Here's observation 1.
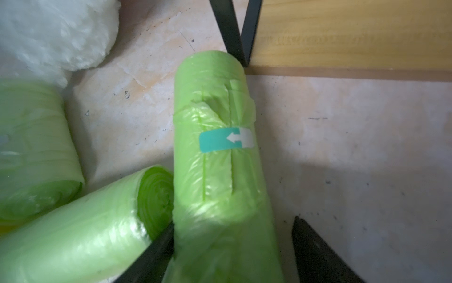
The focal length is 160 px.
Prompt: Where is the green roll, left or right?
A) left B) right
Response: A) left

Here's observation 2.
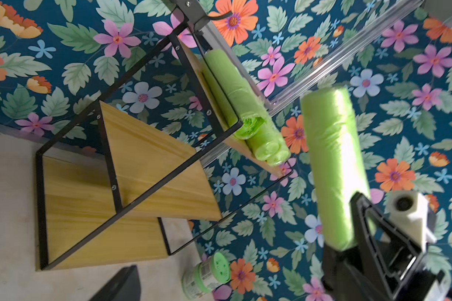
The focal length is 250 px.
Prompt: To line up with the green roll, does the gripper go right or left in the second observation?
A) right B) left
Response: A) right

